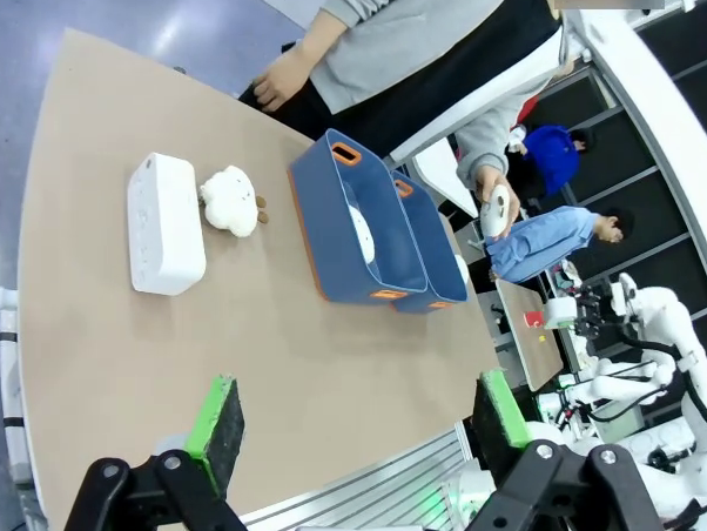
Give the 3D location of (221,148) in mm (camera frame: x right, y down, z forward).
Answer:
(-190, -168, 577)

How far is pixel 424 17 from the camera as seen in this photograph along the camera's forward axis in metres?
0.685

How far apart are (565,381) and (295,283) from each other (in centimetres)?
256.3

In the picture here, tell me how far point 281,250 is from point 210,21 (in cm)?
224.7

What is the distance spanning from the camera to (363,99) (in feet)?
2.721

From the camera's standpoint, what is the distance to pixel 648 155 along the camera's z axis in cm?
404.0

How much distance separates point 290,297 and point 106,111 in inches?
13.54

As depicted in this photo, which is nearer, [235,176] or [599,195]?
[235,176]

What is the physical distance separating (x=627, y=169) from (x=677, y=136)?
2.543 ft

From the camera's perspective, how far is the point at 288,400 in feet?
1.628

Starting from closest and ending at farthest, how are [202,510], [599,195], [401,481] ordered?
1. [202,510]
2. [401,481]
3. [599,195]

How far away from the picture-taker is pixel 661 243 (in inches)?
154.50

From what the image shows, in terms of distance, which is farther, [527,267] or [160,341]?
[527,267]

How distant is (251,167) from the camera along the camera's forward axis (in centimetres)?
62.2

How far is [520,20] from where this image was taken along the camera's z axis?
668 millimetres

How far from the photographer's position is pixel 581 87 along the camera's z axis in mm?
4637

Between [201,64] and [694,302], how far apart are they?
504.5 cm

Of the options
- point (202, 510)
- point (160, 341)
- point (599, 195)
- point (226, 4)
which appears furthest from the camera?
point (599, 195)

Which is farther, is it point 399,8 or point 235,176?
point 399,8

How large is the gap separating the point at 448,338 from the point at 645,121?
460.3 cm

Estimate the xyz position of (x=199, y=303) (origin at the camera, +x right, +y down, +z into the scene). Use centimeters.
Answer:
(-17.0, 4.2, 44.6)

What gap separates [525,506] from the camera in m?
0.076

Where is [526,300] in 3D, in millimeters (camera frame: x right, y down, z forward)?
(1078, 214, 2499)
